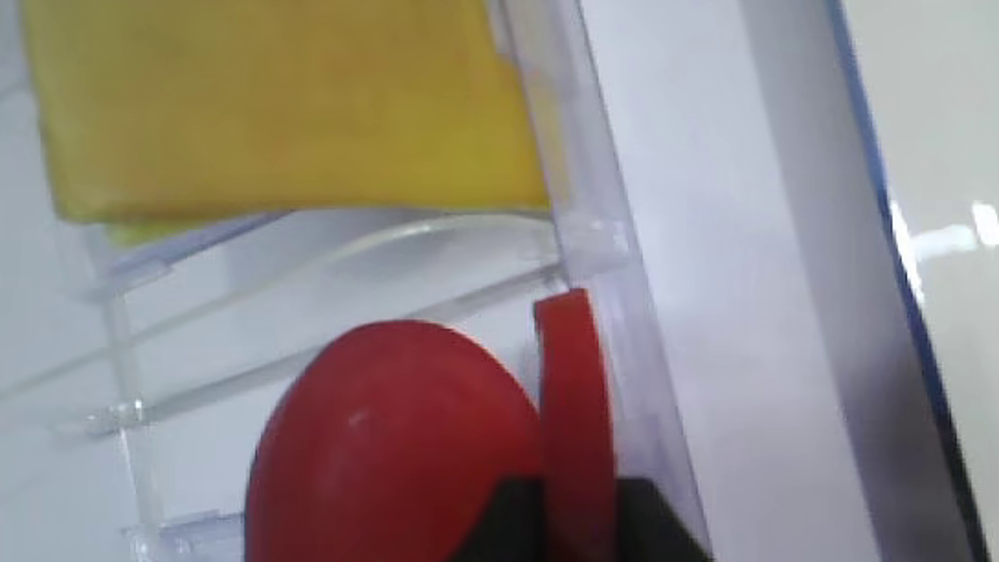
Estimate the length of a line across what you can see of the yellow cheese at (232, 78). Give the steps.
Actual size ≈ 8.0 cm
Endpoints: (34, 92), (509, 60)
Size in pixels = sqrt((509 - 34)^2 + (92 - 60)^2) = 476 px
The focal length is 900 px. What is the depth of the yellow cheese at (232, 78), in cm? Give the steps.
Distance = focal length * actual size / size in pixels = 900 * 8.0 / 476 = 15.1 cm
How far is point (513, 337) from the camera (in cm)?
20.4
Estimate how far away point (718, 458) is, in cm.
18.0
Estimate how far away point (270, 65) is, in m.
0.153
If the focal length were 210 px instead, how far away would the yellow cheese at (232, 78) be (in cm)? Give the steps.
Distance = focal length * actual size / size in pixels = 210 * 8.0 / 476 = 3.5 cm
